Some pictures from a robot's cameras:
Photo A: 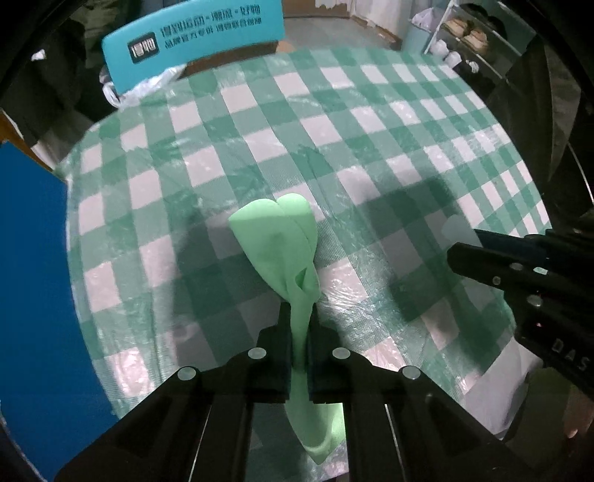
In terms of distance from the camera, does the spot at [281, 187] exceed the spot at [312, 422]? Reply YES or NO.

YES

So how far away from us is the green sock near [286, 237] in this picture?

around 13.0 cm

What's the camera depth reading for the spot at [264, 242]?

around 13.0 cm

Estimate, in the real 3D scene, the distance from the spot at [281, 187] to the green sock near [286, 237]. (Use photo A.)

around 6.5 cm

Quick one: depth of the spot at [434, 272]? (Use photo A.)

around 16.8 cm

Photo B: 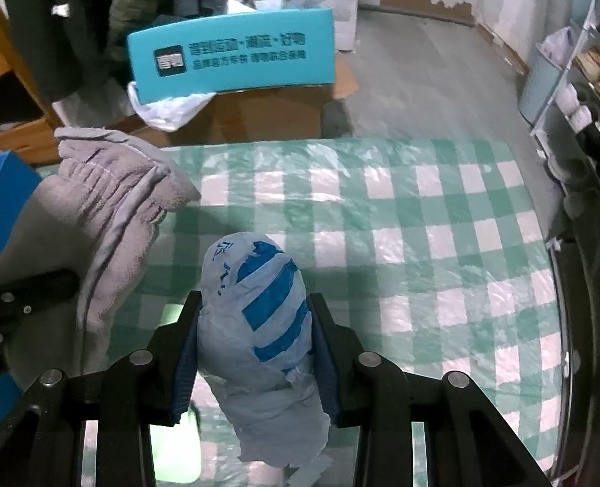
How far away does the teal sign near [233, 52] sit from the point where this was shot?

around 40.9 cm

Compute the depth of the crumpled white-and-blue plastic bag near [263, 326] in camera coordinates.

around 8.5 cm

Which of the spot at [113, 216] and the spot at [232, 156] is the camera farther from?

the spot at [232, 156]

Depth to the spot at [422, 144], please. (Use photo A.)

around 20.7 cm

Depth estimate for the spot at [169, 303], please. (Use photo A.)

around 14.1 cm

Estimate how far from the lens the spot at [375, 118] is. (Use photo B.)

around 85.8 cm

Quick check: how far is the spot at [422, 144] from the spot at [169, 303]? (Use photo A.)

around 28.7 cm

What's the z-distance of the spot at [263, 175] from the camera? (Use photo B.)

around 32.2 cm

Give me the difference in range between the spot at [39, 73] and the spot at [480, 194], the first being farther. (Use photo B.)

around 7.3 cm

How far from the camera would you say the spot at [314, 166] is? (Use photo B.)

around 32.2 cm

